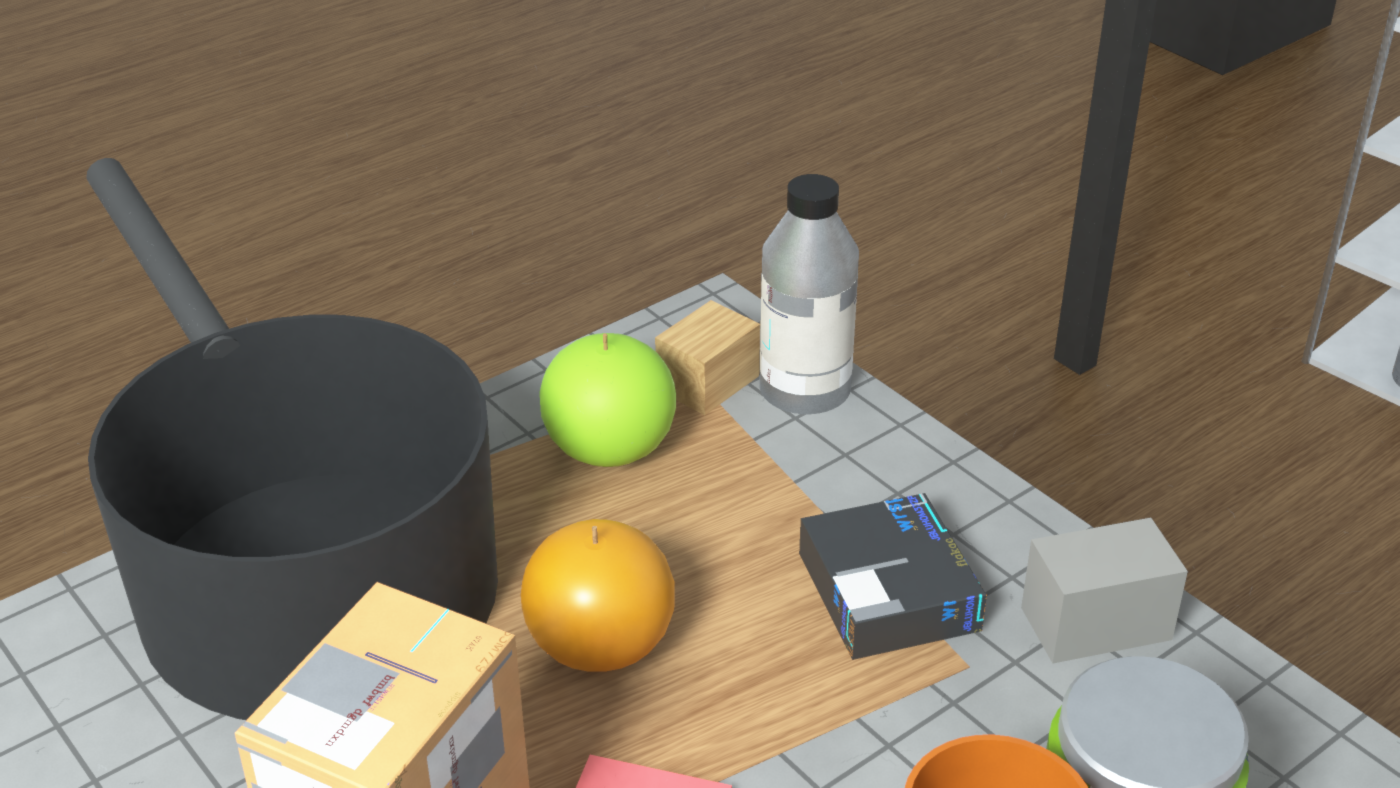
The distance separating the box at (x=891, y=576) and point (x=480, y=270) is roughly 1.735 meters.
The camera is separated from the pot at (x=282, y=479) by 1.052 meters.
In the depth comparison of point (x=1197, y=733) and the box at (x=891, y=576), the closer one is point (x=1197, y=733).
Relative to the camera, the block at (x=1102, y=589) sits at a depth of 0.917 meters.
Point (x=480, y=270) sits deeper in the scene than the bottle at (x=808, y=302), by 1.555 meters.
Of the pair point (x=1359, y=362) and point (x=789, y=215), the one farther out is point (x=1359, y=362).
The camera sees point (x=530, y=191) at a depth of 2.787 meters.
